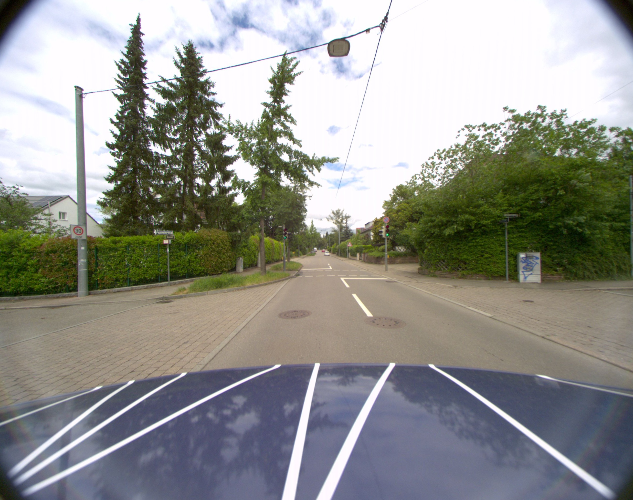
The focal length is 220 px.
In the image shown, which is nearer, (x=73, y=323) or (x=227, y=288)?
(x=73, y=323)

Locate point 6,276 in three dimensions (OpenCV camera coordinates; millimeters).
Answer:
(-13844, 1088, 9876)

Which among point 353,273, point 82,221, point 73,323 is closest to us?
point 73,323

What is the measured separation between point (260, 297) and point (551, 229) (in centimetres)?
1107

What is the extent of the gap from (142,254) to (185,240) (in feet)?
6.42

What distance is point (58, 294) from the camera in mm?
10124

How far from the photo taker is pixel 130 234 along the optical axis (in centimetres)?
1196

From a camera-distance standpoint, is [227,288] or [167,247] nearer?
[227,288]

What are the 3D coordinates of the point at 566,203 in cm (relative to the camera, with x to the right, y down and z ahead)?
(861, -171, 771)

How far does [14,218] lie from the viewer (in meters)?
12.8

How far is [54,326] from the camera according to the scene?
6.18 meters

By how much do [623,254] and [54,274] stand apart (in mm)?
23044

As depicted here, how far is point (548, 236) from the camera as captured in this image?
8.50 meters

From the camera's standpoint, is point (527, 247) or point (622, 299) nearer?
point (622, 299)

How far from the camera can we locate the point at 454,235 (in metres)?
10.0

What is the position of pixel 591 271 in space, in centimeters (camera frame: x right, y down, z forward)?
(1007, 72, 818)

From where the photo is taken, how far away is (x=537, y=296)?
7.19m

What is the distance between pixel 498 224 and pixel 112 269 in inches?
670

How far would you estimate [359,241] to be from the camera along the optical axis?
45.9 metres

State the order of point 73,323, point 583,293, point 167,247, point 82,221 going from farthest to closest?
point 82,221
point 167,247
point 583,293
point 73,323

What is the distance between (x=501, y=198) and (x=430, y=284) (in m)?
4.35

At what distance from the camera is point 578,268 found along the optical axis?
27.1 feet

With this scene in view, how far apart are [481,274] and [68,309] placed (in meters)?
16.6
